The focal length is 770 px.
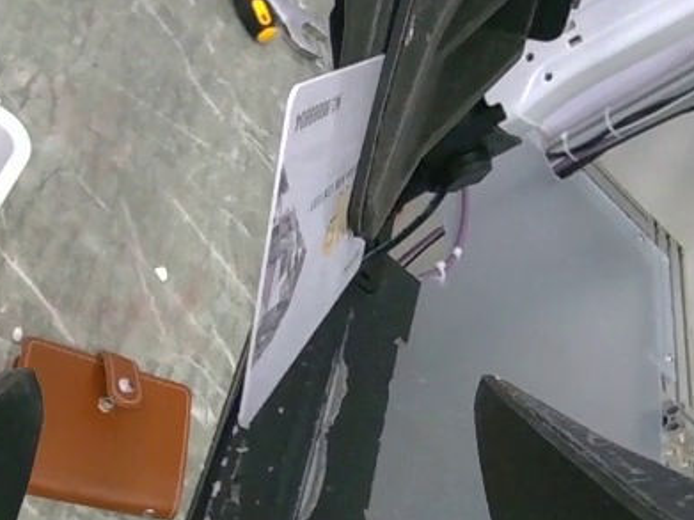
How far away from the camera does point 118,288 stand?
18.16 inches

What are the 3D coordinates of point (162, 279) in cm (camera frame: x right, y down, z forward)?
(-11.9, 1.3, 48.6)

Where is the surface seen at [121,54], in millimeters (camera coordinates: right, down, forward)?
(-160, -145, 538)

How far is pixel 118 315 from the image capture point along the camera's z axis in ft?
1.489

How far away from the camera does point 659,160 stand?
1.169 metres

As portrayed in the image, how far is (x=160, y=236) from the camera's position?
1.639 ft

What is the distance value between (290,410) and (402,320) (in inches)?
5.85

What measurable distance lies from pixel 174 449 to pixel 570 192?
2.109 feet

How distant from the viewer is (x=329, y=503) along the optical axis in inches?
19.71

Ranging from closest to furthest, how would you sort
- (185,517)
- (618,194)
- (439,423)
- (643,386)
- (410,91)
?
(410,91)
(185,517)
(439,423)
(643,386)
(618,194)

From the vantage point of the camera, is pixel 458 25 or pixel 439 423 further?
pixel 439 423

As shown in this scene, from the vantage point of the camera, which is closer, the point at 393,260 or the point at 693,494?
the point at 693,494

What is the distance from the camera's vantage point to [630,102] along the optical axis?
2.864 feet

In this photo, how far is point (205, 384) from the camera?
478 mm

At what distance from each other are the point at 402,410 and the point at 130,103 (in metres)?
0.300

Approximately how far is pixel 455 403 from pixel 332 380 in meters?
0.135

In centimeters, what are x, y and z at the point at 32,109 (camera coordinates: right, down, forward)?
(-19.7, -9.4, 47.0)

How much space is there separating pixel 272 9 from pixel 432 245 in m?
0.243

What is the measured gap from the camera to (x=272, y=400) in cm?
50.7

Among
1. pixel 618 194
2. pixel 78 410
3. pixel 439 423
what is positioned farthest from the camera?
pixel 618 194

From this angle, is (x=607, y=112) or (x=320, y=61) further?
(x=607, y=112)

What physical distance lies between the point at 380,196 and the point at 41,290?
325 mm

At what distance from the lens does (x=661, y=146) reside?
114.3 cm
